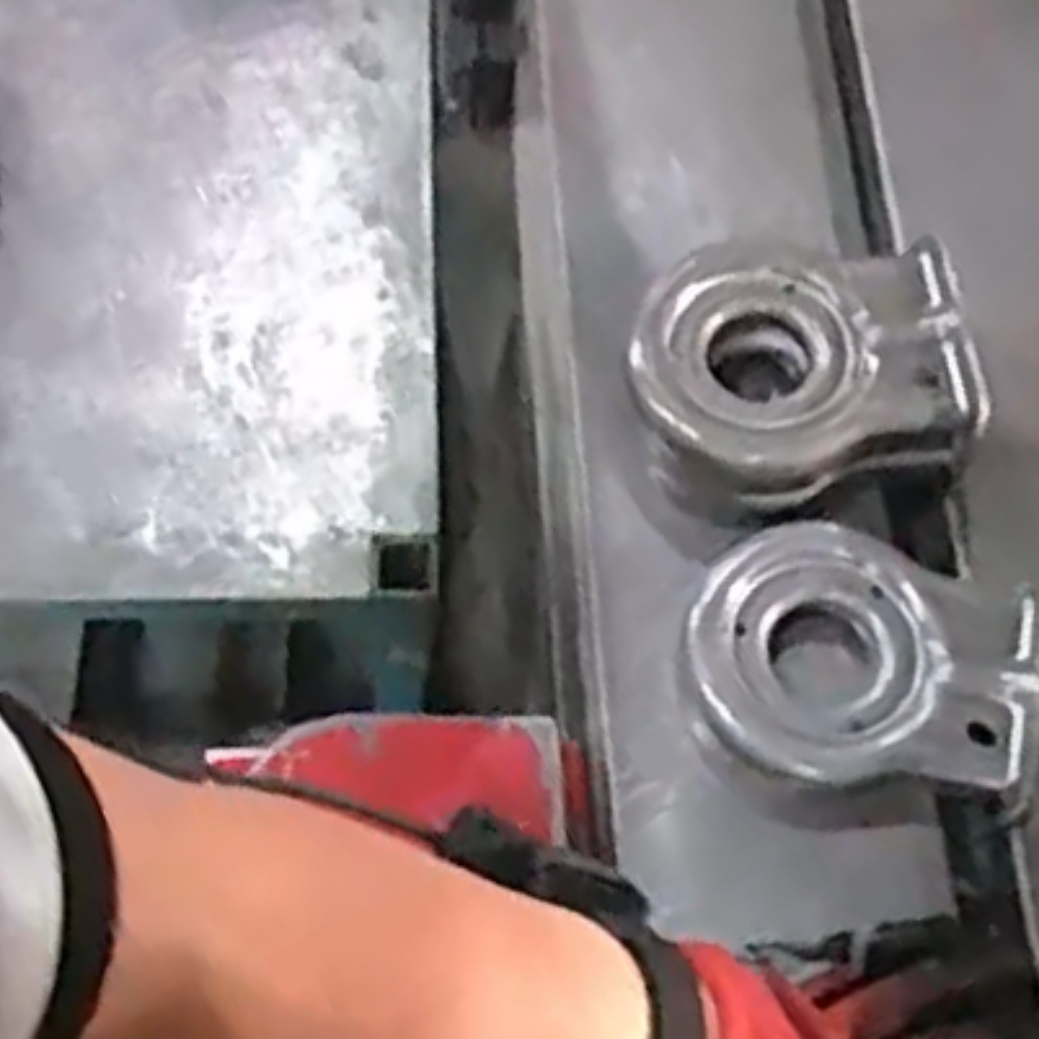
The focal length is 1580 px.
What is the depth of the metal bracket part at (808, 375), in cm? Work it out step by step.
Endpoints: (627, 375), (983, 375)
True size ≈ 14.0 cm
Size in pixels = 983 - 627 = 356 px
Distance = focal length * true size / size in pixels = 1580 * 14.0 / 356 = 62.1 cm
